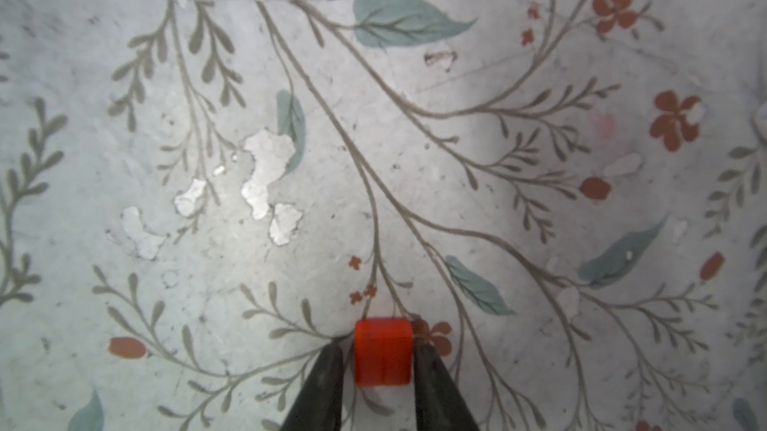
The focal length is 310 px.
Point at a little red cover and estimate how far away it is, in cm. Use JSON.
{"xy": [382, 360], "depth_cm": 9.1}
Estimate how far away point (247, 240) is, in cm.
8.9
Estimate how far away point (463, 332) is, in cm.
9.9
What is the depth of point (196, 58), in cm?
8.0
